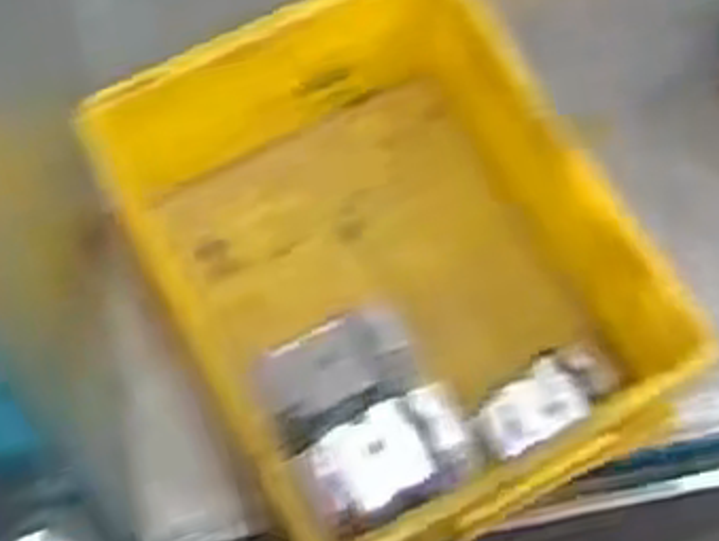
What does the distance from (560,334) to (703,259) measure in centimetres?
13.9

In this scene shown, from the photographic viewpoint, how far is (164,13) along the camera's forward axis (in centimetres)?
117.0

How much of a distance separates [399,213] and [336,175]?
0.050 m

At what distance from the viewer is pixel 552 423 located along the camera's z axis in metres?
0.893

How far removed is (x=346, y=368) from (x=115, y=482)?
0.178m

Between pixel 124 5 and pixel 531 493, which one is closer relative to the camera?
pixel 531 493

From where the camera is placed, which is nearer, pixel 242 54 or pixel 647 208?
pixel 242 54

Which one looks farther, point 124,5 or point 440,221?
point 124,5

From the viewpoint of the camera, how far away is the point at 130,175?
860 mm

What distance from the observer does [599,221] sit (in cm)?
87.6

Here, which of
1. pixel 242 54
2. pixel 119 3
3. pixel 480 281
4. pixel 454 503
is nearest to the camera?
pixel 454 503

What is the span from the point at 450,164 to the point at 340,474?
273mm

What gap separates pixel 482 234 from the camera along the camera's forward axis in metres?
0.956

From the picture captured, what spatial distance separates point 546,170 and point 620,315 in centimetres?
10.2

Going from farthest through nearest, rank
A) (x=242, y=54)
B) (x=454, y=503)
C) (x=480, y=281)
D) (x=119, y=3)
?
(x=119, y=3)
(x=480, y=281)
(x=242, y=54)
(x=454, y=503)

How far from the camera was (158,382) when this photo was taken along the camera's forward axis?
3.121 feet

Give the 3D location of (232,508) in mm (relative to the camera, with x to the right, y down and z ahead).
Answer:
(-78, 147, 921)

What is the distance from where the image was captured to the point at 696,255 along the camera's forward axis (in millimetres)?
1014

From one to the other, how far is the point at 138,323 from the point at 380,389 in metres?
0.223

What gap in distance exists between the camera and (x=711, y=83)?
996mm

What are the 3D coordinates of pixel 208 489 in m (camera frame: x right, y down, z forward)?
(-0.093, 0.136, 0.928)

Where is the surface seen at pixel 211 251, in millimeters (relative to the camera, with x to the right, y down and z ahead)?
(-97, -13, 954)

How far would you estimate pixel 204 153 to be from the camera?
89.7 centimetres
